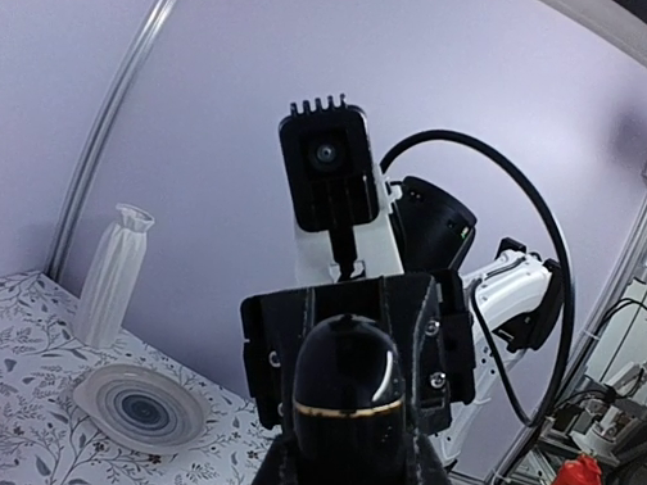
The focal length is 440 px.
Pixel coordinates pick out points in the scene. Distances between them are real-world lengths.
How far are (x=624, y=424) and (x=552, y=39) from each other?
1.290 meters

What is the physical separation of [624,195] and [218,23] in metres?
0.847

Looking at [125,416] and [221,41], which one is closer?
[125,416]

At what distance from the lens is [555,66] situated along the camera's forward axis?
689mm

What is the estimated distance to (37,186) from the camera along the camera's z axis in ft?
2.274

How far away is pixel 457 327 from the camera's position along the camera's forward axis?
0.621 feet

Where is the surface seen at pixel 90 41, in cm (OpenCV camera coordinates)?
(-41.6, -34.8, 64.3)

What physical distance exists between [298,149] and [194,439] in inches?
21.28

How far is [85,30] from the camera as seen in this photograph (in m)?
0.612

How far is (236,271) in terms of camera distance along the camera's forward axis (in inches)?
30.90

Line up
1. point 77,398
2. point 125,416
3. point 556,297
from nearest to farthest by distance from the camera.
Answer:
point 556,297
point 77,398
point 125,416

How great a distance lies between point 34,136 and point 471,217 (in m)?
0.713

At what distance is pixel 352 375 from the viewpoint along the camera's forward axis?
7.4cm

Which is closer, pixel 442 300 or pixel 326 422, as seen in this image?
pixel 326 422

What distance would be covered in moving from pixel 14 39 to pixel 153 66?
320mm

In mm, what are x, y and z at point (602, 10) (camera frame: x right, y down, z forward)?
(1321, -1108, 1587)

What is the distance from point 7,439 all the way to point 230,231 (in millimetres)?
509

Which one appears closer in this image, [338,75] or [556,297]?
[556,297]

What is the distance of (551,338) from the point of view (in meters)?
0.741

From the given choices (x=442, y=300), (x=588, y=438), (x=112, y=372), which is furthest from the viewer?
(x=588, y=438)

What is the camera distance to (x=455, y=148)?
72.4 centimetres

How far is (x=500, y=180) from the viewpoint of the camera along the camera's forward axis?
721 millimetres

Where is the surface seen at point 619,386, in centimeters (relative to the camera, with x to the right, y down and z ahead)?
(58.9, 29.7, 70.8)
